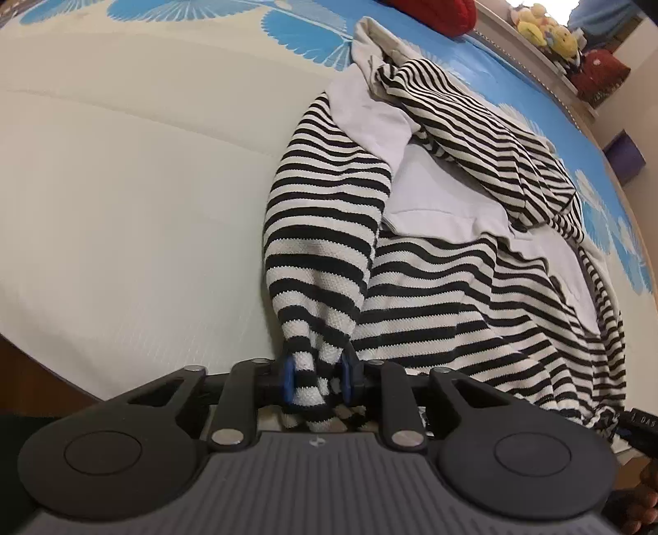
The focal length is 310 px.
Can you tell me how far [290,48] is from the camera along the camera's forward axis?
1.031 ft

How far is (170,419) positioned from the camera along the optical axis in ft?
0.20

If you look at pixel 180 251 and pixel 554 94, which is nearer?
pixel 180 251

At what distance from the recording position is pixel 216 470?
4.8cm

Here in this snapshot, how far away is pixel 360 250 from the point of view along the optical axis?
171mm

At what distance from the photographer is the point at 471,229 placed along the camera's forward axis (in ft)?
0.79

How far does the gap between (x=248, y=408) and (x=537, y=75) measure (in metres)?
1.69

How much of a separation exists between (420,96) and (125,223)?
11.86 inches

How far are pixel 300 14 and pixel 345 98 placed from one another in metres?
0.30

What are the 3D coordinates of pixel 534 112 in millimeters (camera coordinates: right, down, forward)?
(600, -455, 616)

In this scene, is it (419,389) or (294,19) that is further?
(294,19)

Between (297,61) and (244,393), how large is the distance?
364mm

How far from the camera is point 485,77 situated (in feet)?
1.88

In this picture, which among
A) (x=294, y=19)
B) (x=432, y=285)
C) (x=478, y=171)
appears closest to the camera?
(x=432, y=285)

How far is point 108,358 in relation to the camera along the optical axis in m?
0.14

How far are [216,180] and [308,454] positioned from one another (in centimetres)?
19.7

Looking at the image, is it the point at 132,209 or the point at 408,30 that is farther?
the point at 408,30

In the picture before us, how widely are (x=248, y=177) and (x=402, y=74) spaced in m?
0.22

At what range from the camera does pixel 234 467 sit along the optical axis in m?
0.05

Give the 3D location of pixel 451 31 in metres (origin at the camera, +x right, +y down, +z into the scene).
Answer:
(0.379, -0.706, 0.621)

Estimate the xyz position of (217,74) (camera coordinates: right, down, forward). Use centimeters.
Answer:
(-10.7, -20.5, 25.3)

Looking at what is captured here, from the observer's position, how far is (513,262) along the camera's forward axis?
0.804ft

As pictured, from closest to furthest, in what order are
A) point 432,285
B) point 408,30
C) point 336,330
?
point 336,330 < point 432,285 < point 408,30
